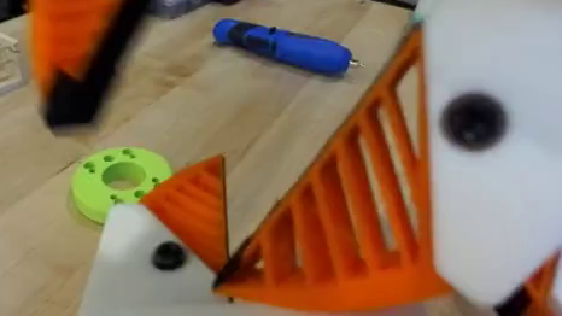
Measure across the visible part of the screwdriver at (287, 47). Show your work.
Physical size ≈ 4.1 cm
Edge pixels: (283, 61), (292, 32)
Size in pixels = √((292 - 283)² + (61 - 32)²) = 30 px
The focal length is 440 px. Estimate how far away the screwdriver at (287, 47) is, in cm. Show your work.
Distance = focal length · physical size / size in pixels = 440 · 4.1 / 30 = 60.1 cm
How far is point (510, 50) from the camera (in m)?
0.08
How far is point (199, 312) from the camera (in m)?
0.09
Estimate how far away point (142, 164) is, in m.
0.40
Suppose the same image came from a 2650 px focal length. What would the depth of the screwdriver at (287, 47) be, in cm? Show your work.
Distance = focal length · physical size / size in pixels = 2650 · 4.1 / 30 = 362.2 cm
